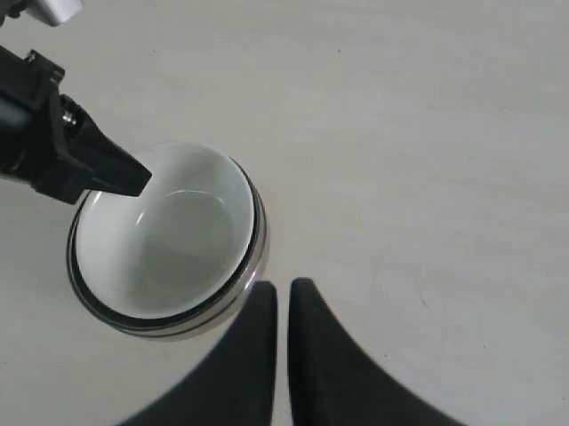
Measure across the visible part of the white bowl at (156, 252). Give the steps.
Real size ≈ 12.9 cm
Edges: (92, 293), (241, 170)
Size in pixels = √((241 - 92)² + (293 - 170)²) = 193 px
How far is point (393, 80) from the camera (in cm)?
43.8
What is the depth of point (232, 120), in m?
0.45
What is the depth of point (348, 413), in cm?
6.2
